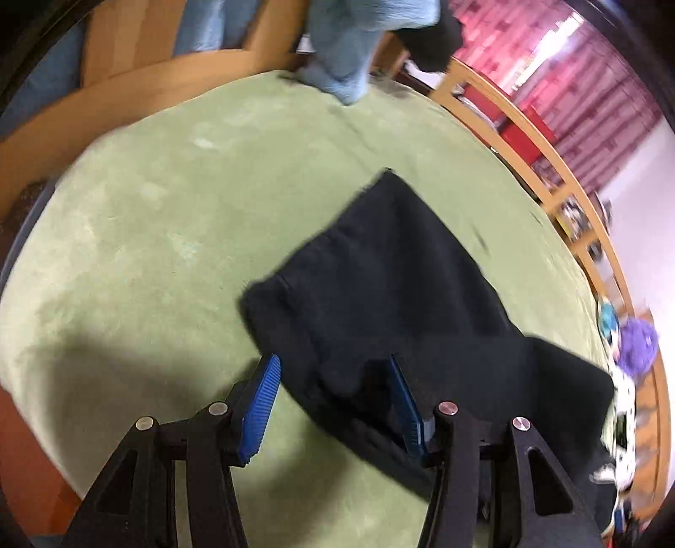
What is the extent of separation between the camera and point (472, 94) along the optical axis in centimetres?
133.0

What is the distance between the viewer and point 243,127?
0.21 meters

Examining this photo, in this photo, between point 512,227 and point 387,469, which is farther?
point 512,227

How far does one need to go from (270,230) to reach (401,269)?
9.9cm

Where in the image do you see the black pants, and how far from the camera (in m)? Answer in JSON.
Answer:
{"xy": [392, 295], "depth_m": 0.178}

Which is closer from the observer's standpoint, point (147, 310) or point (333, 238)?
point (147, 310)

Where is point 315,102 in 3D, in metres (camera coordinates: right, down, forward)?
(-0.027, -0.289, 0.318)

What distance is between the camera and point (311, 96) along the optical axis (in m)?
0.32

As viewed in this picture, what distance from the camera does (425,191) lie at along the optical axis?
1.057 ft

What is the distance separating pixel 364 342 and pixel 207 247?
11.3 centimetres

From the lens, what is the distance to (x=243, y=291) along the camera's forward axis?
144 mm

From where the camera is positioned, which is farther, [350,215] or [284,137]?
[284,137]

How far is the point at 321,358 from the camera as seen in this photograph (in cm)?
14.1

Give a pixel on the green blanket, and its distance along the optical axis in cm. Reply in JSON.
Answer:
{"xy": [147, 235], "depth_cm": 12.8}

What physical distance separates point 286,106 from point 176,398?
0.34 metres

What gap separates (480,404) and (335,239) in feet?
0.54

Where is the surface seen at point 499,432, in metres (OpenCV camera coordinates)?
(0.055, 0.046, 0.063)

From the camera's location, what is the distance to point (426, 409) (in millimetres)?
75

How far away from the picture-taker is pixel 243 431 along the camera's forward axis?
0.220 feet
